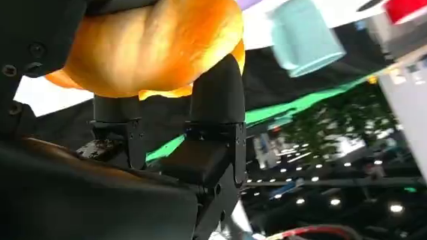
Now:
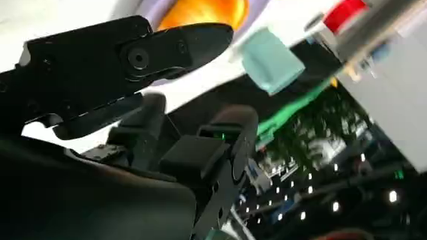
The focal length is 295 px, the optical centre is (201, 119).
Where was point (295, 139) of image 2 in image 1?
[314, 126]
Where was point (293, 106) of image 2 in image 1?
[319, 94]
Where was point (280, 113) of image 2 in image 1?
[302, 98]
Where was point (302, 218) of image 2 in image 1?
[298, 203]
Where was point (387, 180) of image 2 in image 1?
[395, 190]
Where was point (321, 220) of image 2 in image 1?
[317, 210]
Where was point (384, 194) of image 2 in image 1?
[388, 203]
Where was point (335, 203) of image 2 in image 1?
[335, 198]
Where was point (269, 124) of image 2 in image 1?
[287, 107]
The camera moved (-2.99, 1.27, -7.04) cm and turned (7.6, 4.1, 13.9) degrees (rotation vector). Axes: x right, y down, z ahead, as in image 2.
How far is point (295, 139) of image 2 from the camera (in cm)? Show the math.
Same point in image 1: (314, 126)
Lens distortion: small
Corrected for the turn = (314, 126) rotated by (-7.6, -4.1, -13.9) degrees = (294, 140)
Parallax in x = 294 - 295 = -1 px, too small to triangulate
Estimated depth ≈ 434.8 cm
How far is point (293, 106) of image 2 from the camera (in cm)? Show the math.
Same point in image 1: (319, 94)
Lens distortion: small
Corrected for the turn = (319, 94) rotated by (-7.6, -4.1, -13.9) degrees = (290, 109)
Parallax in x = 290 - 293 = -3 px, too small to triangulate
Estimated depth ≈ 104.3 cm
